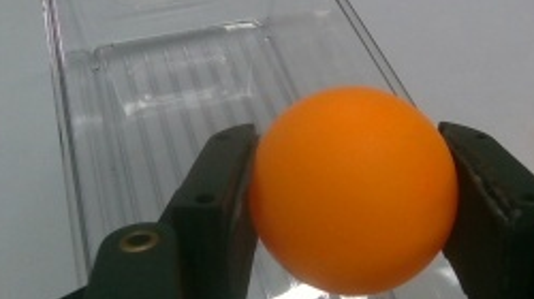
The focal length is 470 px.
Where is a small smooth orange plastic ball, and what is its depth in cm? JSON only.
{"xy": [353, 193], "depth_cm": 6.9}
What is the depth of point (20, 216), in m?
0.187
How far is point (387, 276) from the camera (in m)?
0.072
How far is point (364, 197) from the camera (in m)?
0.069
